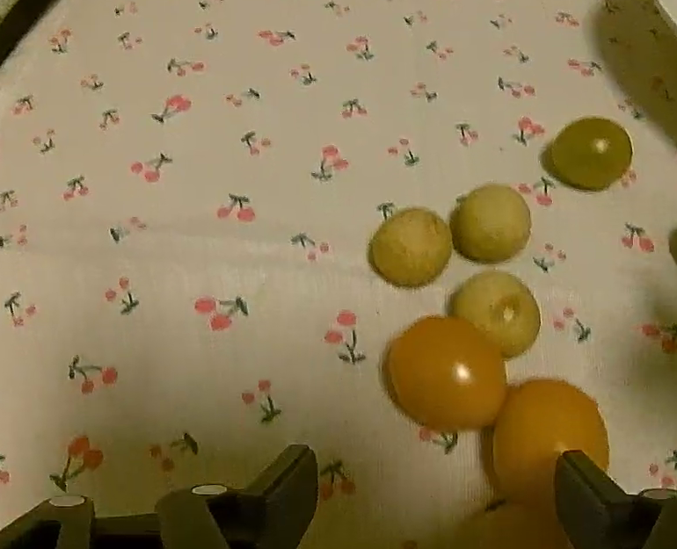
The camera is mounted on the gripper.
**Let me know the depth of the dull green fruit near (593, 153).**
Estimated at 232 millimeters.

